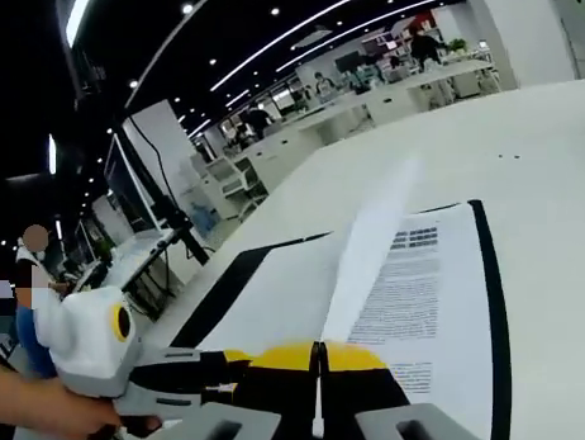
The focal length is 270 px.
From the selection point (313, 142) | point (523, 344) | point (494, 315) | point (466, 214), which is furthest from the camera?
point (313, 142)

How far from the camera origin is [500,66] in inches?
67.62

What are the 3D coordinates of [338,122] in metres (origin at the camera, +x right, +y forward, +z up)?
(0.613, 3.443, 1.335)

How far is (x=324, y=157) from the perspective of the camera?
0.96 m

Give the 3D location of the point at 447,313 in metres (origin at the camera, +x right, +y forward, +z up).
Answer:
(0.132, 0.191, -0.081)

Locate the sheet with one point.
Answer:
[374,232]

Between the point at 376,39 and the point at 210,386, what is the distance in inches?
211.41

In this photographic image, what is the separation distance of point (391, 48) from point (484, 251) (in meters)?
5.15

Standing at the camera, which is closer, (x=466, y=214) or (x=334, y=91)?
(x=466, y=214)

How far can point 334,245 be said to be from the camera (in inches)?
15.74

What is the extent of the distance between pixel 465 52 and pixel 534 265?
536.5 centimetres

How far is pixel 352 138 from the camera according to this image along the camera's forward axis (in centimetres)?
102.4

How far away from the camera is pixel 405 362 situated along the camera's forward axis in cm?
17.7

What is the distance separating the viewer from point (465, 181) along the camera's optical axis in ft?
1.17

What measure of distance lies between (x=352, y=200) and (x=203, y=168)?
347.7 cm

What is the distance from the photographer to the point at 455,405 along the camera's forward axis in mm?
122

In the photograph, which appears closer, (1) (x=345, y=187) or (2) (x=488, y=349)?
(2) (x=488, y=349)

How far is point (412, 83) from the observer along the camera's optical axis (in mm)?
2102
